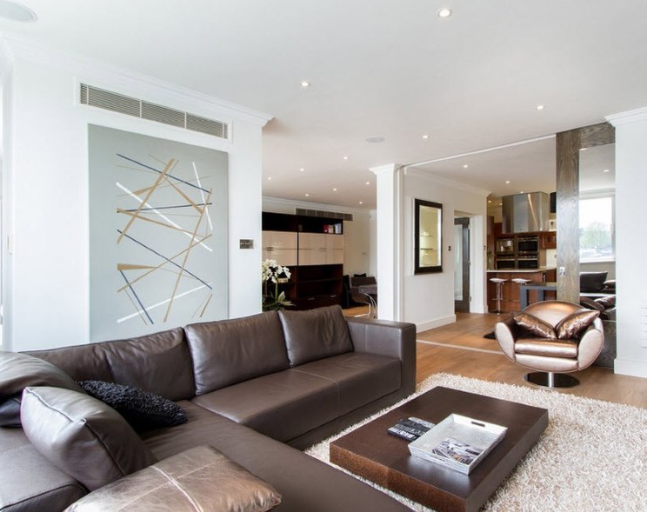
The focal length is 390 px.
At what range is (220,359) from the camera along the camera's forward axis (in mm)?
2567

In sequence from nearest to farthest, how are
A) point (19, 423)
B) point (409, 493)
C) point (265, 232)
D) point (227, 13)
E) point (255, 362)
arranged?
point (19, 423) < point (409, 493) < point (227, 13) < point (255, 362) < point (265, 232)

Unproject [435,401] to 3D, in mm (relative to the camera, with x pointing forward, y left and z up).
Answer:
(2528, -718, -936)

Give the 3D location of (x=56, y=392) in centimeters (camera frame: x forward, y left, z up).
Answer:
(124, 87, -44)

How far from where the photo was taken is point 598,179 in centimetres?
422

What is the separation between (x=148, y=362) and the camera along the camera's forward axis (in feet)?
7.47

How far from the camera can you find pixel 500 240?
9.56 metres

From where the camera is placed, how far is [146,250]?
302cm

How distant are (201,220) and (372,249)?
8.73 metres

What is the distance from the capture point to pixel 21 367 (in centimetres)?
149

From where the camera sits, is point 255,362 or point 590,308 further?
point 590,308

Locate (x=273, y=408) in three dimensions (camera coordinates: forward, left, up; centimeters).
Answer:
(218, 28, -86)

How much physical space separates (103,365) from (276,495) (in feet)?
5.29

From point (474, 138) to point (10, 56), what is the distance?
14.4ft

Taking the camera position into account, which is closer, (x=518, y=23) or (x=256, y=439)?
(x=256, y=439)

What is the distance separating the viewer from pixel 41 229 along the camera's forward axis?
252 cm

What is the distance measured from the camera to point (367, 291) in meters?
7.27

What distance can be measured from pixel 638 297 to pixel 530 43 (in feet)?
9.47

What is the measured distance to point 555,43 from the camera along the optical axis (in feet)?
8.50

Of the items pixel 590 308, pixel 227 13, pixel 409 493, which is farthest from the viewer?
pixel 590 308

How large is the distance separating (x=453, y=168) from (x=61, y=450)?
20.1 ft

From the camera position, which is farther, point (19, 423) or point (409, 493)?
point (409, 493)

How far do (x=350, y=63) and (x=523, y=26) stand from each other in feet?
3.62
